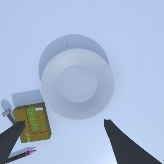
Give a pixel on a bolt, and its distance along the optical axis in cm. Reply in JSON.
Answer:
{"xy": [8, 116], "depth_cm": 34.4}

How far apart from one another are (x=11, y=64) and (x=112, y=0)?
0.746 ft

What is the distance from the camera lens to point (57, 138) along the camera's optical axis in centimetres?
36.7

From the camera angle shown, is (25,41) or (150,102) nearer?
(25,41)

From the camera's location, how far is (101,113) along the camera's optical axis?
0.355 meters

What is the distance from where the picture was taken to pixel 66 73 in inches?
13.12

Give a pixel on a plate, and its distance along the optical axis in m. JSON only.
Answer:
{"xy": [77, 84], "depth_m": 0.337}

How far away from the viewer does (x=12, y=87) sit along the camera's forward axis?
0.344 m

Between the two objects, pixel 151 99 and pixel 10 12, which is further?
pixel 151 99

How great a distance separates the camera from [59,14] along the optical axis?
1.030ft

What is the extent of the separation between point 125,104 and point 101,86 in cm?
6.6

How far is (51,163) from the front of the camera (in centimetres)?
38.1

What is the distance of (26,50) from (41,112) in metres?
0.126

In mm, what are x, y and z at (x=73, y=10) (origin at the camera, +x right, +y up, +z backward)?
(-17, 132, -312)

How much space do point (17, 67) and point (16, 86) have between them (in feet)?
0.130

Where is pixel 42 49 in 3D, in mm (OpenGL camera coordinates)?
(-78, 63, -327)

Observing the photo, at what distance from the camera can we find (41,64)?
334mm

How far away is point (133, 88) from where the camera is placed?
0.343m

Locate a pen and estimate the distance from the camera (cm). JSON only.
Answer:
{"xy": [19, 156], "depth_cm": 36.8}

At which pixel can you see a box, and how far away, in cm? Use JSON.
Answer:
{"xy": [33, 122], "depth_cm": 33.4}
